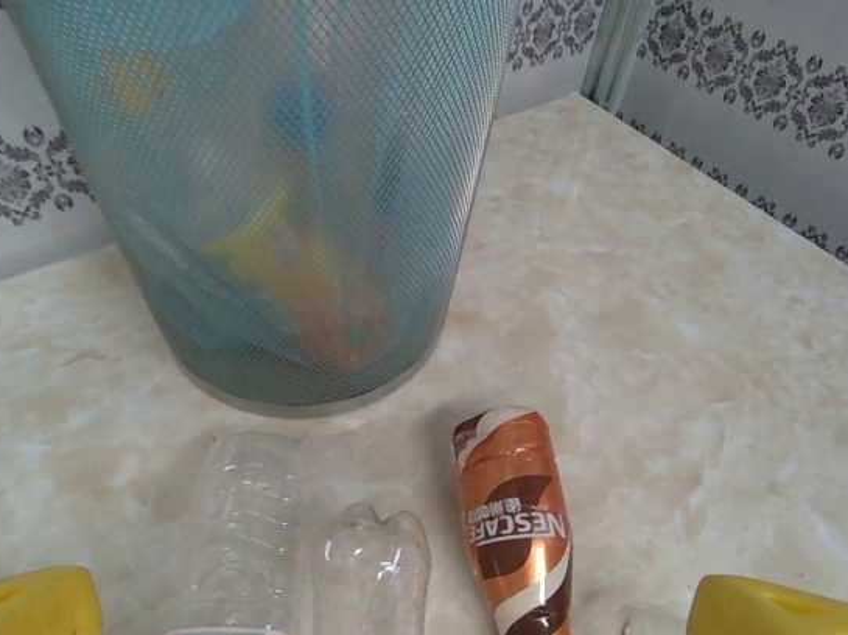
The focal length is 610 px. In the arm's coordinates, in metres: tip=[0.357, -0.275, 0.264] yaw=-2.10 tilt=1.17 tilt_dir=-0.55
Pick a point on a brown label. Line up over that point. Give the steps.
Brown label: pixel (512, 545)
Spot straight below the gripper: below the picture
Offset right in the picture ≈ 0.072 m
Offset up in the picture ≈ 0.102 m
Picture right, in the arm's axes = (cos(yaw), sin(yaw)) = (cos(-2.10), sin(-2.10)) = (-0.505, -0.863)
Picture up, in the arm's axes = (-sin(yaw), cos(yaw)) = (0.863, -0.505)
Move = offset right × picture right + offset up × picture up = 0.072 × (-0.505, -0.863) + 0.102 × (0.863, -0.505) = (0.052, -0.114) m
Goal = tip + move = (0.357, -0.275) + (0.052, -0.114) = (0.409, -0.389) m
Length of the move = √(0.052² + (-0.114)²) = 0.125 m
Lined up already (within 0.02 m)? 0.125 ≥ 0.02, so no
